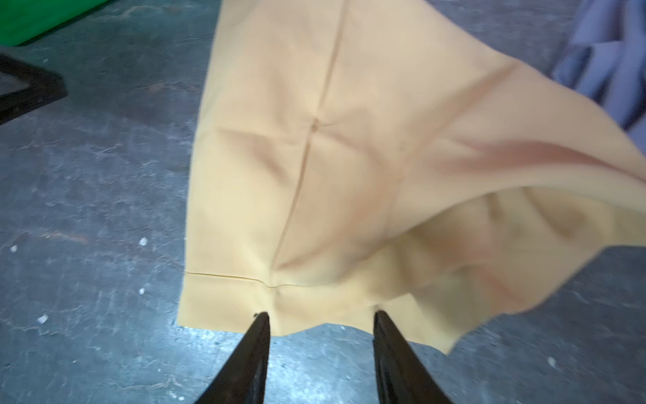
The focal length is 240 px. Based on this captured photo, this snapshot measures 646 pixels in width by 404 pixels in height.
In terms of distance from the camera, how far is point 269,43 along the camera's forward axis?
0.661 ft

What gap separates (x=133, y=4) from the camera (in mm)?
283

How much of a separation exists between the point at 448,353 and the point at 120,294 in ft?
0.997

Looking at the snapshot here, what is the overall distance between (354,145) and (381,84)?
58 millimetres

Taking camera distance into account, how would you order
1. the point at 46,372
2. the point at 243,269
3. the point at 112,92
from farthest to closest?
the point at 112,92
the point at 46,372
the point at 243,269

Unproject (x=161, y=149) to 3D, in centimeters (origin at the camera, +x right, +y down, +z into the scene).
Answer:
(-17.5, -5.3, 25.0)

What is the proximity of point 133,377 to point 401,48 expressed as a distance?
1.215ft

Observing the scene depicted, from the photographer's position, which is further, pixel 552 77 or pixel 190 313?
pixel 552 77

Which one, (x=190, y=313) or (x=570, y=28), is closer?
(x=190, y=313)

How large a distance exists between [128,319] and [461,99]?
1.172ft

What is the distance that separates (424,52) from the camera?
0.694 ft

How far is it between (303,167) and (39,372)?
0.308m

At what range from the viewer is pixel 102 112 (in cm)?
26.2

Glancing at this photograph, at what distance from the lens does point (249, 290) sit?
193 mm

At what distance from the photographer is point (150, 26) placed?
0.276m

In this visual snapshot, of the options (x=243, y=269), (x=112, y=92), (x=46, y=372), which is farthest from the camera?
(x=112, y=92)

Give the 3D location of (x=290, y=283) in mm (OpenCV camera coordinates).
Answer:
(-26, 59, 185)

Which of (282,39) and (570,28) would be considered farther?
(570,28)

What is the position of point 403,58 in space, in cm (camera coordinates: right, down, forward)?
(7.2, -12.0, 21.0)

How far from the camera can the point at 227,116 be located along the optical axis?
0.645ft

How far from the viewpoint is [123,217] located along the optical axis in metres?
0.240

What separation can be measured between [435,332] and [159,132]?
319 millimetres

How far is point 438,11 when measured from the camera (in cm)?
25.2
